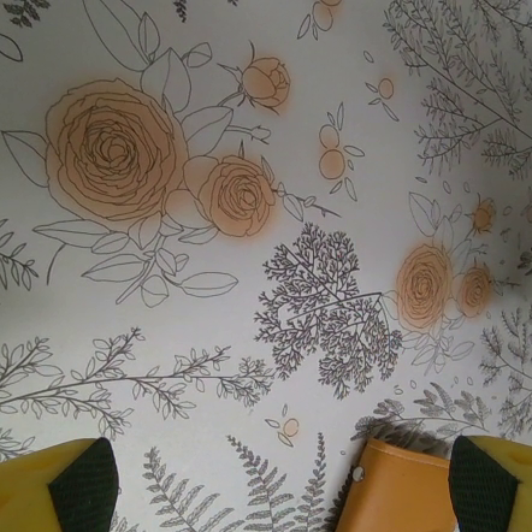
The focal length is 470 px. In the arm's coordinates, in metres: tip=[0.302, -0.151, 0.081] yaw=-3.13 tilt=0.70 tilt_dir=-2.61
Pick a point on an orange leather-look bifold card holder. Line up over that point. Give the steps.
Orange leather-look bifold card holder: at (396, 521)
Going straight down, the gripper lands at: (155, 376)
Gap right in the image ≈ 0.101 m
Gap up in the image ≈ -0.083 m
Image right, in the arm's axes = (cos(yaw), sin(yaw)) = (cos(-3.13), sin(-3.13)) = (-1.000, -0.012)
Image up, in the arm's axes = (-sin(yaw), cos(yaw)) = (0.012, -1.000)
Move = gap right × image right + gap up × image up = 0.101 × (-1.000, -0.012) + (-0.083) × (0.012, -1.000) = (-0.102, 0.082) m
New position = tip + move = (0.302, -0.151) + (-0.102, 0.082) = (0.200, -0.069) m
Distance to move = √((-0.102)² + 0.082²) = 0.131 m
Lined up before the move (within 0.02 m)? 0.131 ≥ 0.02, so no
